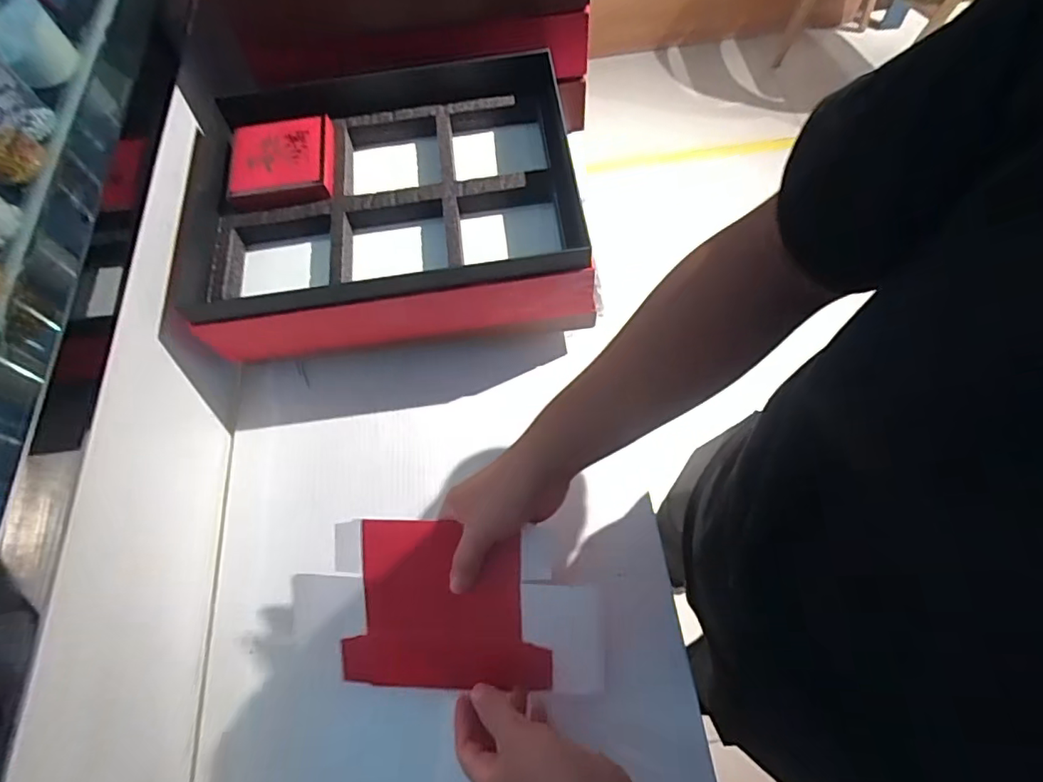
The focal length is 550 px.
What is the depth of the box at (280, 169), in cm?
55.3
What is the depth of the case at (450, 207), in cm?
55.7
